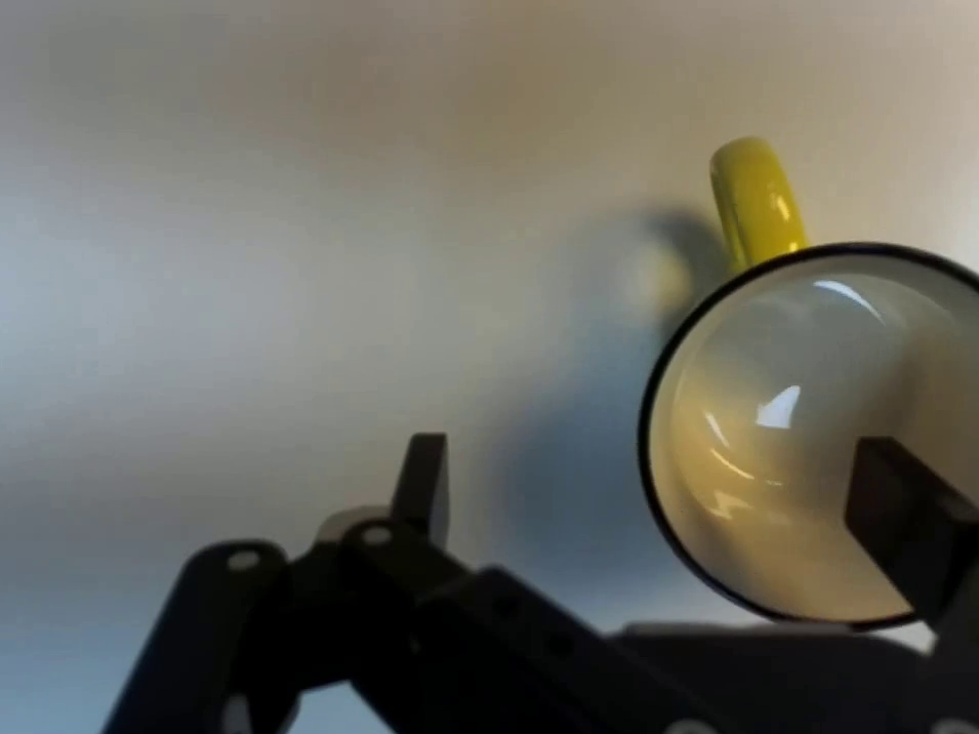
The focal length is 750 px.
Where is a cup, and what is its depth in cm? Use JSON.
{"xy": [857, 341], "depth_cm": 23.6}
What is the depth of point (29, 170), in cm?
31.1
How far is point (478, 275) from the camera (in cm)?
28.2
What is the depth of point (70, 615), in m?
0.353
